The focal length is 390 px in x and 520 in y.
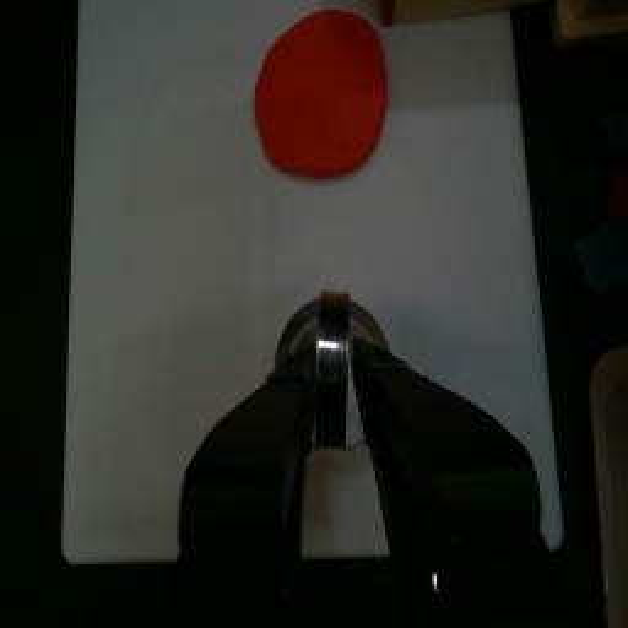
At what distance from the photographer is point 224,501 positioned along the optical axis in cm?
7.0

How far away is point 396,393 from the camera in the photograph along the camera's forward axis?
0.10 metres

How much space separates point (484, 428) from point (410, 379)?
2.7cm

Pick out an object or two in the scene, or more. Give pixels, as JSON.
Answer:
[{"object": "white cutting board", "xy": [148, 298]}, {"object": "red dough disc", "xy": [325, 96]}]

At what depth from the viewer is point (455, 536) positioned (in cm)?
7.0

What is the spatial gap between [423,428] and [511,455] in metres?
0.02

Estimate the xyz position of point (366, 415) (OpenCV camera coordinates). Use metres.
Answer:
(0.018, 0.025, 0.126)

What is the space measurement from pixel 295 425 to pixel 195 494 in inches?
1.03

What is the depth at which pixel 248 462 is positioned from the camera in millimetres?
76

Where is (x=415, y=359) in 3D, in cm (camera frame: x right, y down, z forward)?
(6.1, 2.0, 22.5)

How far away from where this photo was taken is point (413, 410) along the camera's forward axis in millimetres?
90

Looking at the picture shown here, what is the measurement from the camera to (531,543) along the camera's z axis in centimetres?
7.0

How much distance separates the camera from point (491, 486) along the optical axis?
71mm

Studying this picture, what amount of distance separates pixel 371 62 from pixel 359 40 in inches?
0.54

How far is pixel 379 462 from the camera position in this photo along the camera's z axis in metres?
0.12
